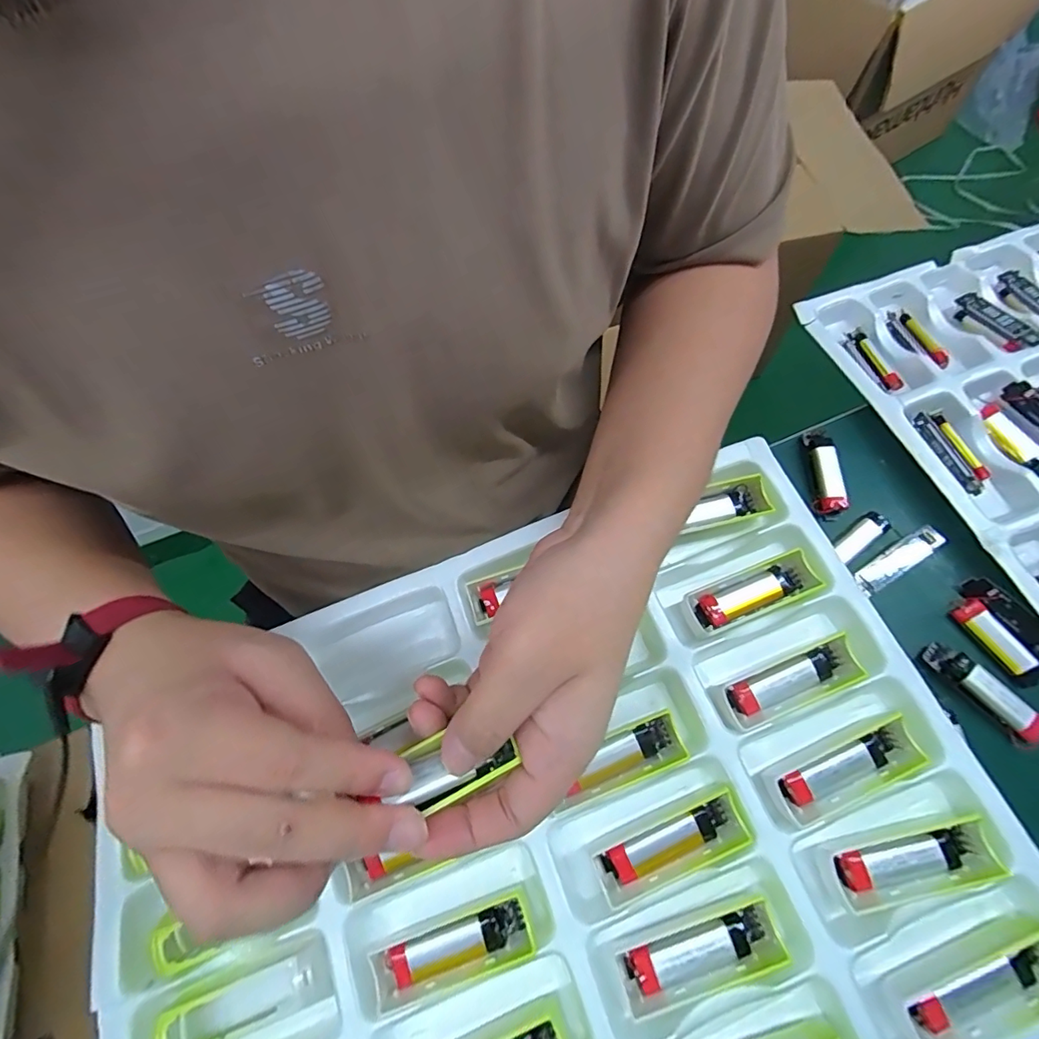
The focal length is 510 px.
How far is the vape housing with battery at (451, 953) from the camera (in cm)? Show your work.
Edge pixels: (376, 982), (527, 922)
Physical size ~ 8.0 cm
Apparent size = sqrt((527 - 376)**2 + (982 - 922)**2) = 162 px
Depth = focal length * physical size / apparent size = 510 * 8.0 / 162 = 25.2 cm
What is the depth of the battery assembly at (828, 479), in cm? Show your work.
Edge pixels: (818, 431), (833, 516)
Physical size ~ 6.4 cm
Apparent size = sqrt((833 - 818)**2 + (516 - 431)**2) = 86 px
Depth = focal length * physical size / apparent size = 510 * 6.4 / 86 = 38.0 cm
